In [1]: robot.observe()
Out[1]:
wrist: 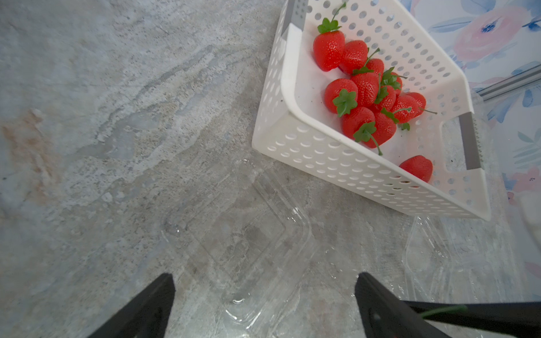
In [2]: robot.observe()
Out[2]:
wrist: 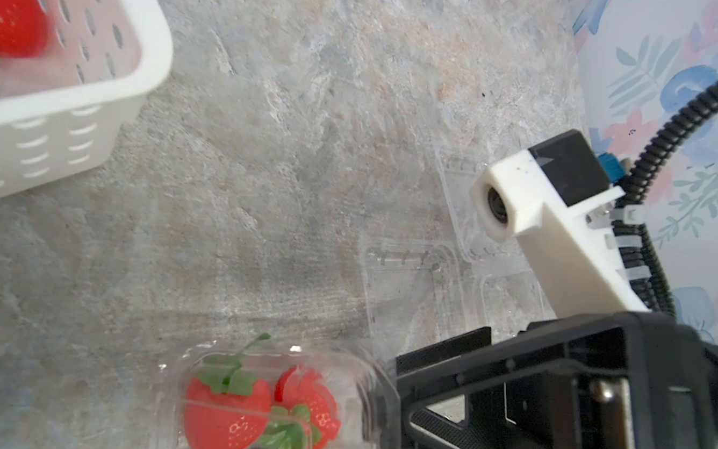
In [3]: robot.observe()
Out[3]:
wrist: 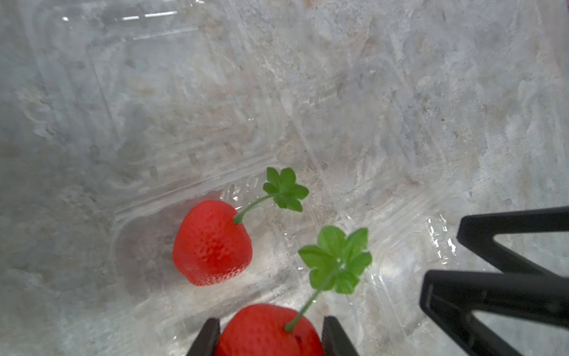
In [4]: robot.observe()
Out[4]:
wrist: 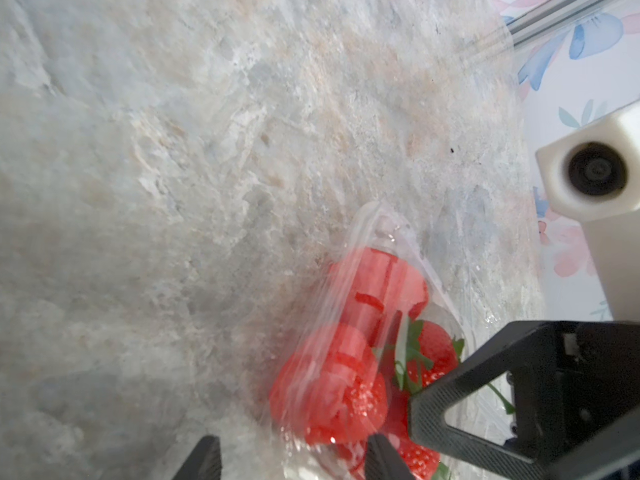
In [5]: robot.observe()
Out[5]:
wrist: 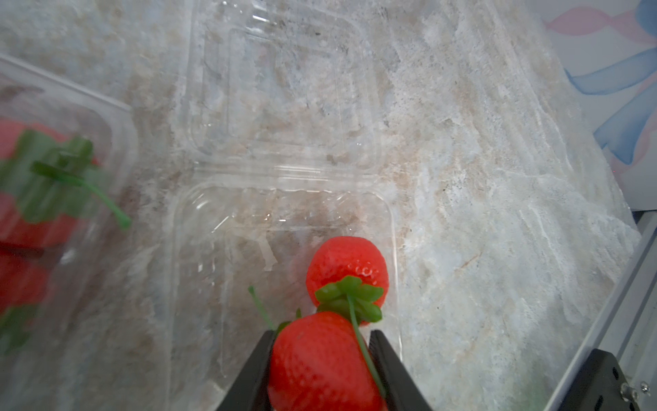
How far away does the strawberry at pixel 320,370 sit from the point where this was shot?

7.0 cm

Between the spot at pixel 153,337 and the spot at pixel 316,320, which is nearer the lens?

The spot at pixel 316,320

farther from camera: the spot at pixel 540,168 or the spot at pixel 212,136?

The spot at pixel 540,168

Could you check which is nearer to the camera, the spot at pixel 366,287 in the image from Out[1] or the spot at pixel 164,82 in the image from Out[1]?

The spot at pixel 366,287 in the image from Out[1]

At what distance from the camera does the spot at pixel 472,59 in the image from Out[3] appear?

26.0 cm

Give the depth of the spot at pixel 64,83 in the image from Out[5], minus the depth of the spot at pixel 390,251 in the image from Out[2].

-17.1 cm

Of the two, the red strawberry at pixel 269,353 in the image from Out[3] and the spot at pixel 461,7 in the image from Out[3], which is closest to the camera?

The red strawberry at pixel 269,353 in the image from Out[3]

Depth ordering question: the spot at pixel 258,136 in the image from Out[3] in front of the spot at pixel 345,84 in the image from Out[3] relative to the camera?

Yes

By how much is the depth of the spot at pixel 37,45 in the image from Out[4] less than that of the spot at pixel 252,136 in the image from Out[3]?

7.5 cm

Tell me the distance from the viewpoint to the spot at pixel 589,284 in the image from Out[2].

15.6 cm

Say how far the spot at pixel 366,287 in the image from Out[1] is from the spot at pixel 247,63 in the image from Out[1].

21.2 cm

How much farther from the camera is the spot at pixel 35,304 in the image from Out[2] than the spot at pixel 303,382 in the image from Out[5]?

6.8 cm

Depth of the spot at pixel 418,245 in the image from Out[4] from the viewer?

23.6 cm

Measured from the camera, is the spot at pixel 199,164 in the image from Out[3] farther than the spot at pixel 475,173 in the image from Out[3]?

No

